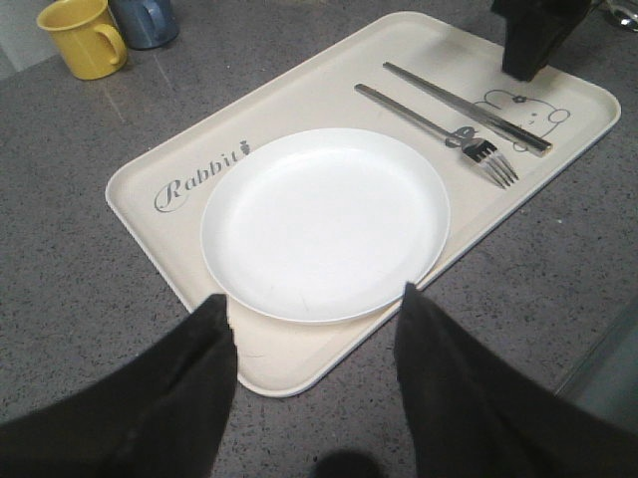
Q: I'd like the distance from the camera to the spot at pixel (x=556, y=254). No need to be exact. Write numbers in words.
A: thirty-four centimetres
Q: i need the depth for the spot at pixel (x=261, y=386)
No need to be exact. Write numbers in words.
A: thirty centimetres
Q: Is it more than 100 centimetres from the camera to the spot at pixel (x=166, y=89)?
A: no
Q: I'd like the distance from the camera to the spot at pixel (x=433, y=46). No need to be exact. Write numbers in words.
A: fifty-one centimetres
